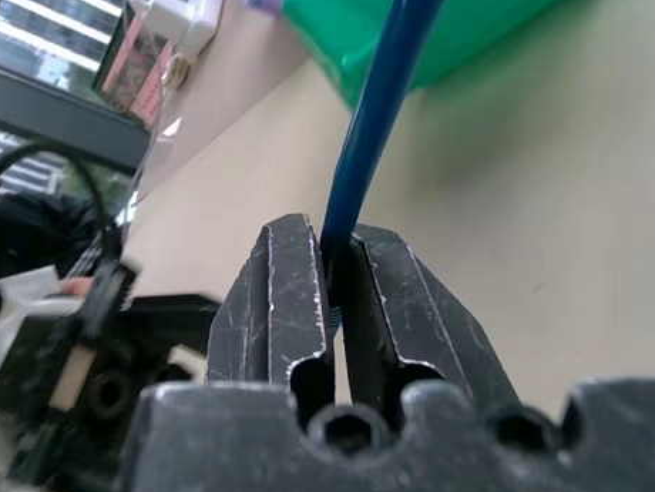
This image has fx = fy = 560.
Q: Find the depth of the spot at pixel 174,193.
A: 597 mm
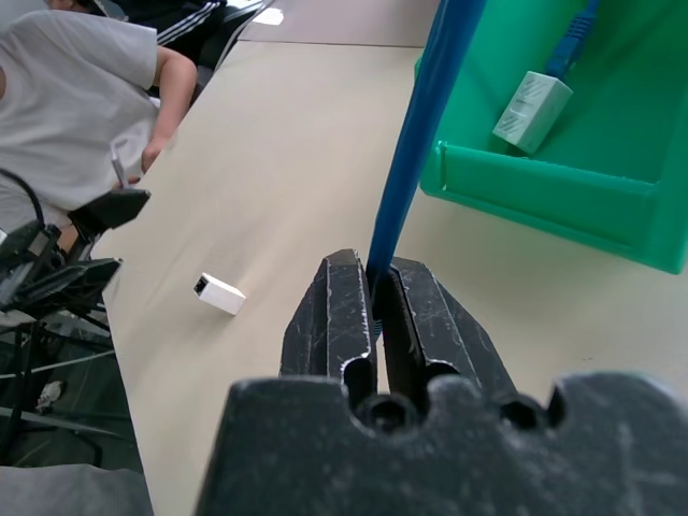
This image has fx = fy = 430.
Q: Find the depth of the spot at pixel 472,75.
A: 214 mm
